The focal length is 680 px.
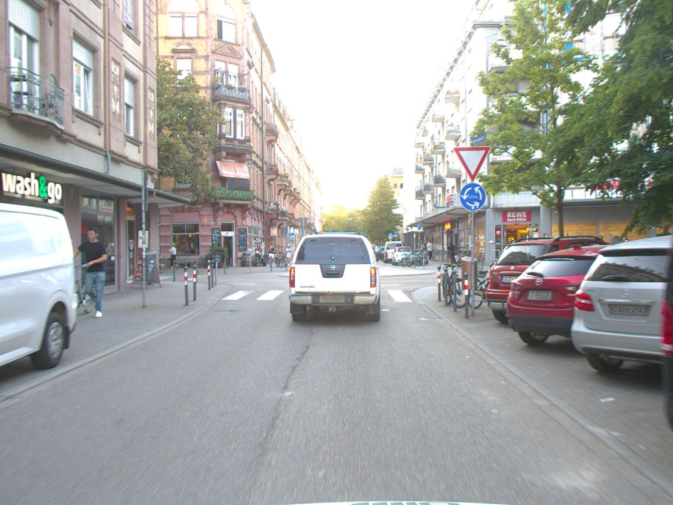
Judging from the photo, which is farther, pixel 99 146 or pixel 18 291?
pixel 99 146

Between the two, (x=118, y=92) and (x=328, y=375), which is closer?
(x=328, y=375)

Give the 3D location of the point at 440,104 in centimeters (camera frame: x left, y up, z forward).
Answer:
(-890, 1208, 5815)

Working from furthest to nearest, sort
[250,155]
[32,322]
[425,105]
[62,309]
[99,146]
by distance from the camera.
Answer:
[425,105] → [250,155] → [99,146] → [62,309] → [32,322]

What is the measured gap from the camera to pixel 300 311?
1399cm

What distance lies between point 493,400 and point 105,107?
1818 cm

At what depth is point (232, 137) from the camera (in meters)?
49.1

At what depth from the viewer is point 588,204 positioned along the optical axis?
3939 centimetres

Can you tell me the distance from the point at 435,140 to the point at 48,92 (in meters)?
44.1

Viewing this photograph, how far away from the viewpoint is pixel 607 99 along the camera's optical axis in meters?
14.9

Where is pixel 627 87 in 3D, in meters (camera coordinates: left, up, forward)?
(-5.22, 2.81, 12.00)

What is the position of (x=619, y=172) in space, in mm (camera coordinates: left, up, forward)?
(-6009, 1618, 14248)

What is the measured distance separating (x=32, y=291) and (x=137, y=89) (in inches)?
734

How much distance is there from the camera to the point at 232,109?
49039 mm

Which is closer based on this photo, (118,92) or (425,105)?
(118,92)

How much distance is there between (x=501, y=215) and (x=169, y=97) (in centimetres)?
2156

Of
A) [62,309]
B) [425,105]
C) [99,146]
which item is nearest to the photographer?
[62,309]

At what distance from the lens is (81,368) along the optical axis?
8674mm

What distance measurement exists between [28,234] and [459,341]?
6500mm

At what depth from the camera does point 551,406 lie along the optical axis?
21.6 feet

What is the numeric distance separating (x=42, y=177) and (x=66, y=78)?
3.79 metres

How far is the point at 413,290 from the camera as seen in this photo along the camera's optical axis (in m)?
23.1

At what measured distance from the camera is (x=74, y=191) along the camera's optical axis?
1888 cm
